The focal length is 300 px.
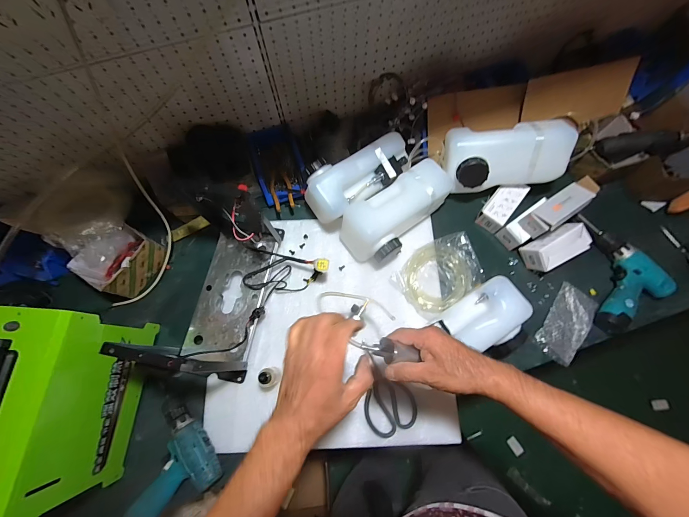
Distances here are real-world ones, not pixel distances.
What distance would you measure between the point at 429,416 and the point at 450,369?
1.011 ft

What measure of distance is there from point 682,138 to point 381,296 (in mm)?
766

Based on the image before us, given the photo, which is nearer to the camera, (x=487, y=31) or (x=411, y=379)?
(x=411, y=379)

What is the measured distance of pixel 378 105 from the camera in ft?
2.63

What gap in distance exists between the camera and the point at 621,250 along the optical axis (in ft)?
2.23

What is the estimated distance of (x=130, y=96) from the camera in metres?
0.57

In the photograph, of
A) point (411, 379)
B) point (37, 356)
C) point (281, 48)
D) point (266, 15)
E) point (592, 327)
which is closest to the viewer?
point (411, 379)

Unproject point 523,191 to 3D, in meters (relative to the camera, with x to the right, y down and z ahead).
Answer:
(0.432, -0.163, 0.719)

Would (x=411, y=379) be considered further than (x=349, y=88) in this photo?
No

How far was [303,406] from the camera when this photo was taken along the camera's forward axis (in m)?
0.33

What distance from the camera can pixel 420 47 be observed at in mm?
684

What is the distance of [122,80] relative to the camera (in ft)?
1.78

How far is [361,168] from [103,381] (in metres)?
0.64

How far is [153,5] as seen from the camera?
45.8cm

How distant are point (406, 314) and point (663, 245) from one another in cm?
66.8

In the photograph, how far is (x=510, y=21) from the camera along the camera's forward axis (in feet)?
2.30

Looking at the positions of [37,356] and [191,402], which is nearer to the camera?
[37,356]

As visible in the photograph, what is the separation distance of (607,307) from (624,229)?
24.6 cm

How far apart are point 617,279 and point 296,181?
792mm

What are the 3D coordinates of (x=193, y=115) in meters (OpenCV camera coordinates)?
(-0.333, -0.316, 0.654)

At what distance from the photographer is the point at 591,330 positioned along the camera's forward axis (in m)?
0.65

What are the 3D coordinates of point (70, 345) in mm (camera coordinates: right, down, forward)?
(-426, 135, 460)

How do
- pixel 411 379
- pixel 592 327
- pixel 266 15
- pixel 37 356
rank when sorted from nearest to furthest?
pixel 411 379 → pixel 37 356 → pixel 266 15 → pixel 592 327
